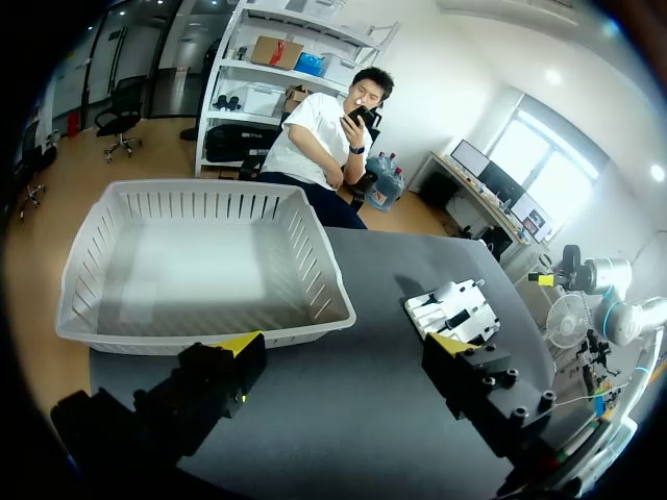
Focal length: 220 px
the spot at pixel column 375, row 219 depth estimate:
206.3 centimetres
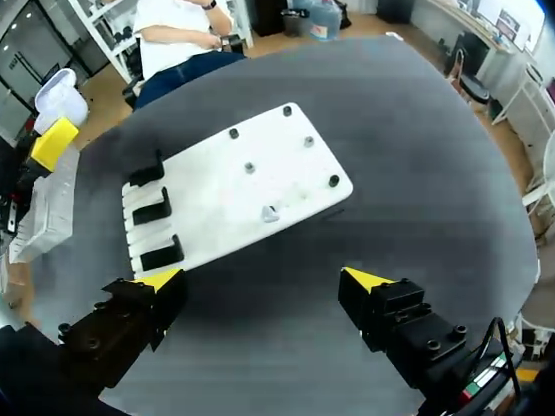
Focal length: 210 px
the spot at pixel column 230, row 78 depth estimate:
32.8 centimetres
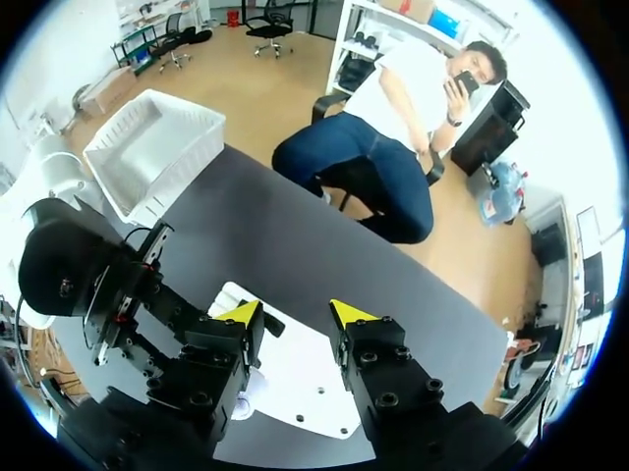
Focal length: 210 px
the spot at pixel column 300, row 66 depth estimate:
177.7 centimetres
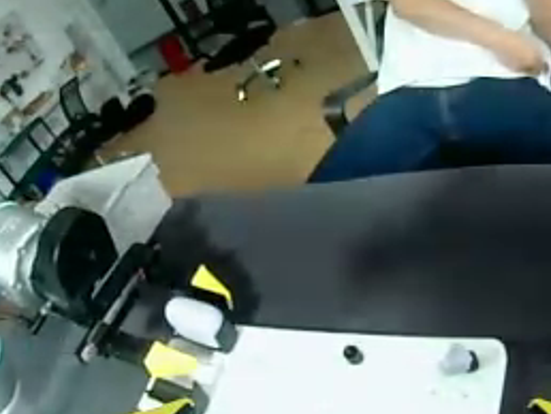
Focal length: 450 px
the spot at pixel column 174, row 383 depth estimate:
33.8 centimetres
